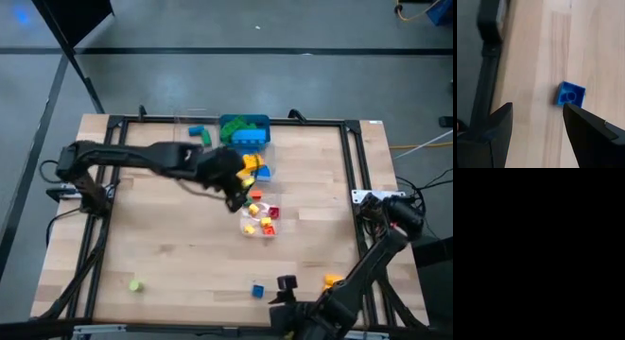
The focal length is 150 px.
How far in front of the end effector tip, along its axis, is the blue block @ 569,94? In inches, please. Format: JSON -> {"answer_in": 3.3}
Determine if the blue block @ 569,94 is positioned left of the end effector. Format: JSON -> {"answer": false}
